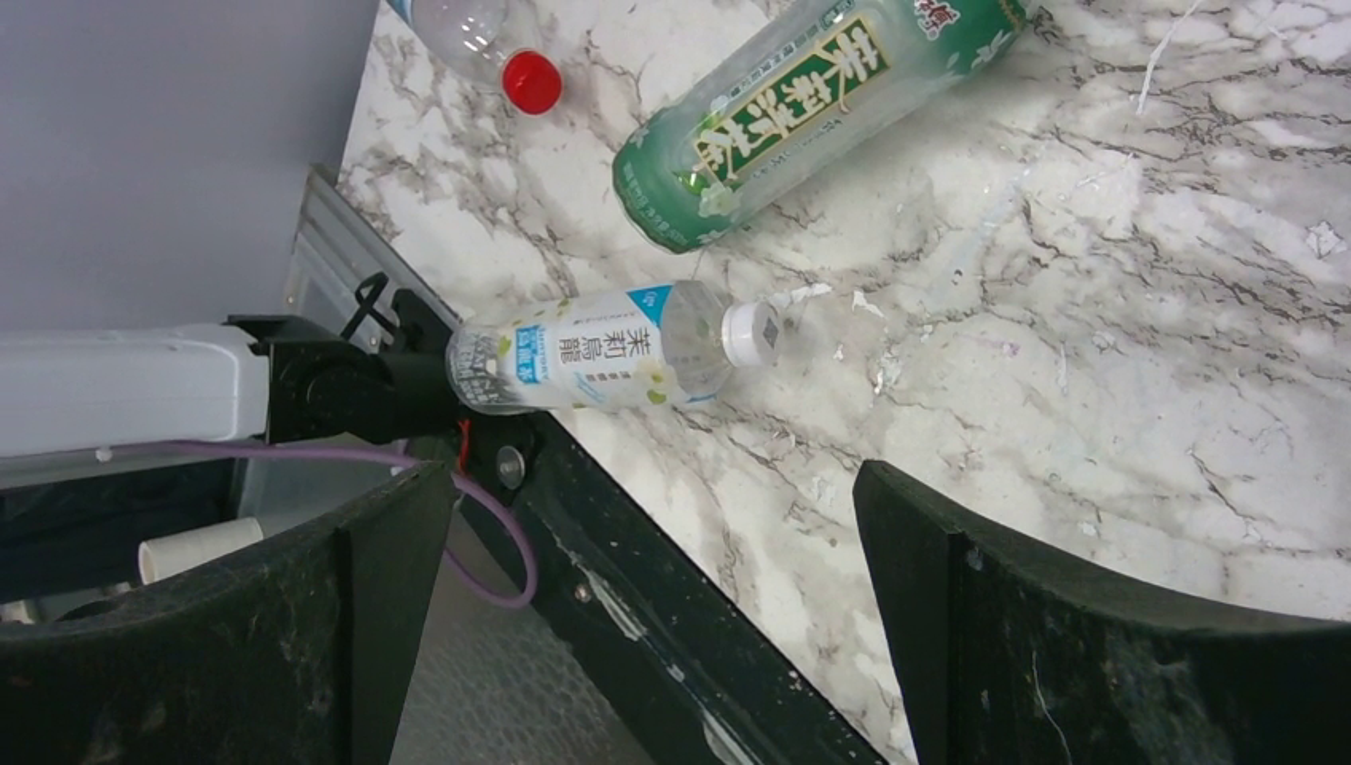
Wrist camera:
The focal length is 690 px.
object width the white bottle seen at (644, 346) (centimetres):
6
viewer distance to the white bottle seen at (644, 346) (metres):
0.32
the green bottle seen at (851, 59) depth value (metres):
0.25
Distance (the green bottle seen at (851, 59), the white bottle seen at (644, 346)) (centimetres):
15
